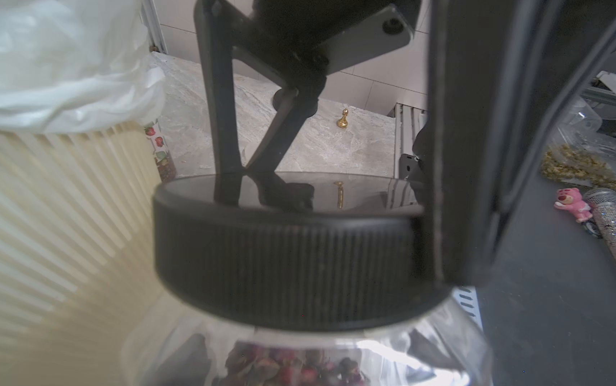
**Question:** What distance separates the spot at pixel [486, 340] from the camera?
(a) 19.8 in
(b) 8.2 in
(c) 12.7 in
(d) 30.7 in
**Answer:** c

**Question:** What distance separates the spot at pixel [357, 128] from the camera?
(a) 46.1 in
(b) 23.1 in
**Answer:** b

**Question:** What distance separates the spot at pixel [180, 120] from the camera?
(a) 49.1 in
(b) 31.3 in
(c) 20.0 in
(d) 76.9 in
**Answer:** c

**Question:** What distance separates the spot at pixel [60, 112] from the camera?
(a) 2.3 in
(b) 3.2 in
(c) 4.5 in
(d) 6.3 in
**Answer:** b

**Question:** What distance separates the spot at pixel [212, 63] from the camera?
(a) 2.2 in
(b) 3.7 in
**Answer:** b

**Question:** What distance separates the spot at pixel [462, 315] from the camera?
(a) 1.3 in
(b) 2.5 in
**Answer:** b

